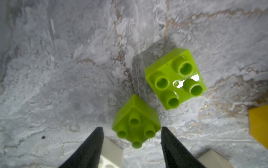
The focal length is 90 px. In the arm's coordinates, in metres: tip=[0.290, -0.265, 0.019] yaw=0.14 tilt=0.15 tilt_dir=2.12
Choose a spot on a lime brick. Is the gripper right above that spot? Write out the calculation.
Lime brick: pixel (175, 78)
Spot straight below the gripper: (132, 134)
Gap right in the picture ≈ 0.031 m
Gap up in the picture ≈ 0.059 m
Picture right, in the arm's axes = (cos(yaw), sin(yaw)) = (cos(0.14), sin(0.14)) = (0.990, 0.140)
Picture up, in the arm's axes = (-sin(yaw), cos(yaw)) = (-0.140, 0.990)
Move = gap right × picture right + gap up × picture up = 0.031 × (0.990, 0.140) + 0.059 × (-0.140, 0.990) = (0.022, 0.063) m
Goal = tip + move = (0.290, -0.265) + (0.022, 0.063) = (0.312, -0.202) m
Length of the move = √(0.022² + 0.063²) = 0.067 m
Lined up (within 0.02 m)? 0.067 ≥ 0.02, so no
